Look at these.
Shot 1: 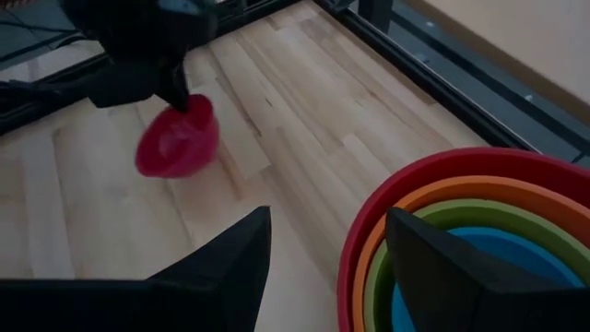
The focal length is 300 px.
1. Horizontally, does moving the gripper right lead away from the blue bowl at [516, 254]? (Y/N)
N
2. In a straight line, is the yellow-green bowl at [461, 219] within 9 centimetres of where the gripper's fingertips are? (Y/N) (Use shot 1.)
N
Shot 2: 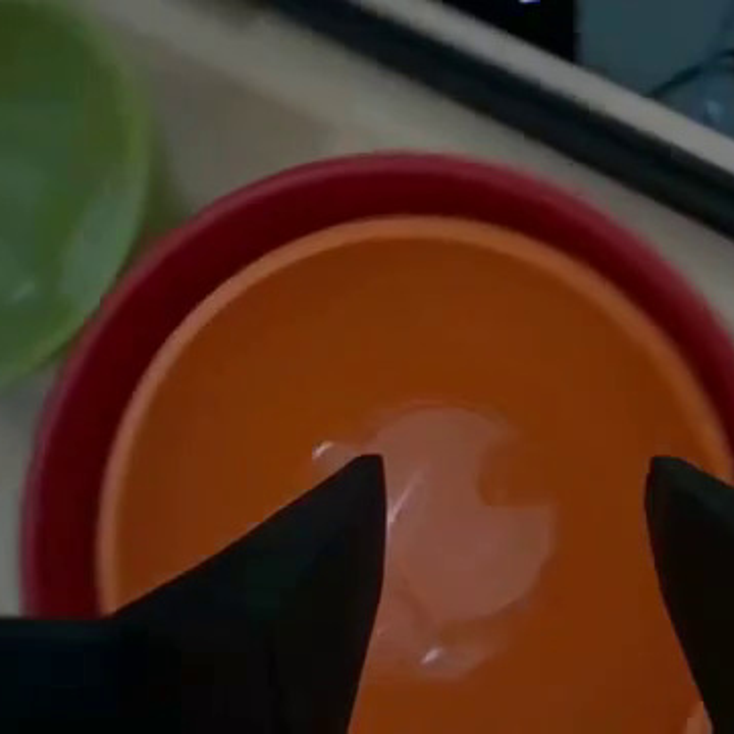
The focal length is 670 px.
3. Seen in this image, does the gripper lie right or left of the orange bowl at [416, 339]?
right
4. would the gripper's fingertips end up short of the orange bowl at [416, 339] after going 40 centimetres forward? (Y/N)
N
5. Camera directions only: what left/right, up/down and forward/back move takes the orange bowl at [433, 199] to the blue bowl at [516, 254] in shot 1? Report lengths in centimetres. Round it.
right 7 centimetres / down 5 centimetres / back 1 centimetre
